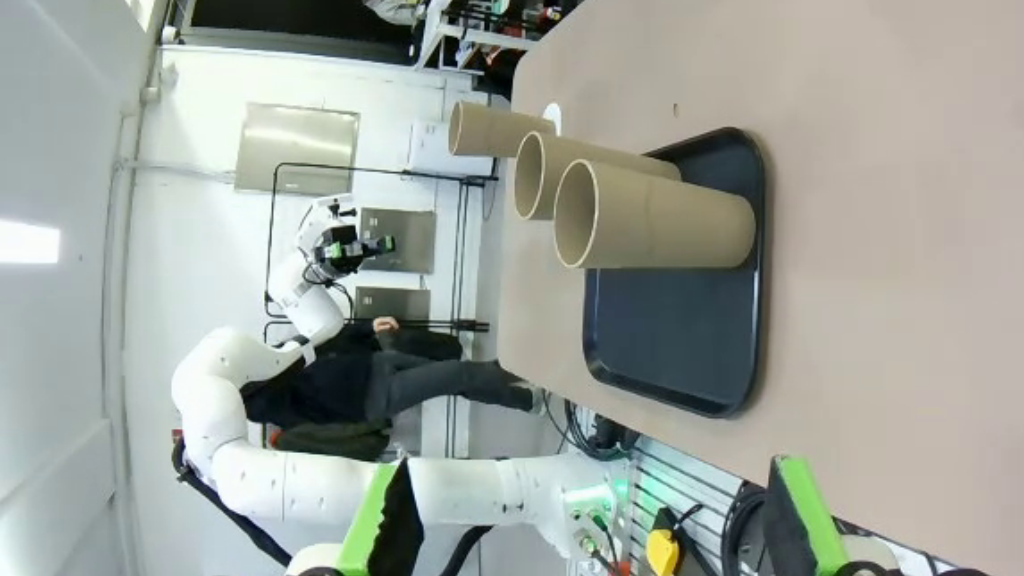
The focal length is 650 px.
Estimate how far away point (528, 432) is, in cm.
353.4
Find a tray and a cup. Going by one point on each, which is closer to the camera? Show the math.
Tray: at (672, 337), depth ≈ 65.7 cm
Cup: at (621, 220), depth ≈ 47.9 cm
Compare the depths: 47.9 < 65.7
Closer to the camera: cup
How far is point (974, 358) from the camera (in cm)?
34.0
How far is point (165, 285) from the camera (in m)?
3.636
